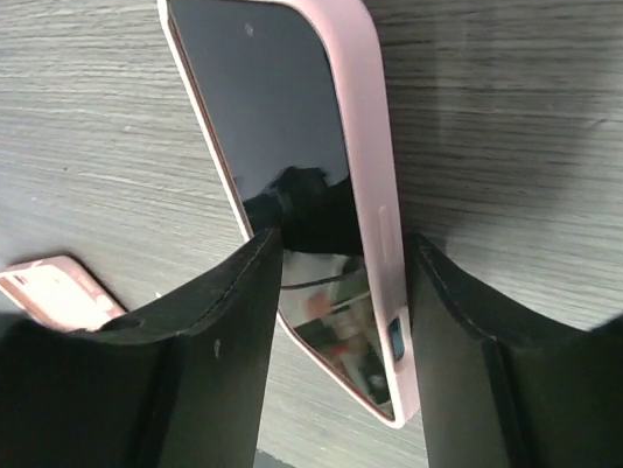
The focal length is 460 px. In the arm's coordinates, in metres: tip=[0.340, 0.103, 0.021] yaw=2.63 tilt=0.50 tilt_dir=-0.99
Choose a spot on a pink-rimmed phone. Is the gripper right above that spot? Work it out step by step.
Pink-rimmed phone: pixel (277, 54)
Going straight down, the gripper lands at: (342, 242)
Error right in the image ~ -0.010 m
Error up in the image ~ 0.067 m
Image right, in the arm's axes = (cos(yaw), sin(yaw)) = (cos(2.63), sin(2.63)) = (-0.872, 0.490)
Image up, in the arm's axes = (-sin(yaw), cos(yaw)) = (-0.490, -0.872)
Move = error right * image right + error up * image up = -0.010 * (-0.872, 0.490) + 0.067 * (-0.490, -0.872) = (-0.024, -0.063) m
Target = tip + move = (0.340, 0.103) + (-0.024, -0.063) = (0.316, 0.040) m
Length of the move = sqrt((-0.024)**2 + (-0.063)**2) = 0.067 m
Lined up (within 0.02 m)? 0.067 >= 0.02, so no
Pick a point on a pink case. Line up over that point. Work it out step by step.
Pink case: pixel (323, 0)
Going straight down, the gripper lands at: (342, 242)
Error right in the image ~ 0.002 m
Error up in the image ~ 0.079 m
Image right, in the arm's axes = (cos(yaw), sin(yaw)) = (cos(2.63), sin(2.63)) = (-0.872, 0.490)
Image up, in the arm's axes = (-sin(yaw), cos(yaw)) = (-0.490, -0.872)
Move = error right * image right + error up * image up = 0.002 * (-0.872, 0.490) + 0.079 * (-0.490, -0.872) = (-0.040, -0.068) m
Target = tip + move = (0.340, 0.103) + (-0.040, -0.068) = (0.300, 0.035) m
Length of the move = sqrt((-0.040)**2 + (-0.068)**2) = 0.079 m
Already lined up (within 0.02 m)? 0.079 >= 0.02, so no
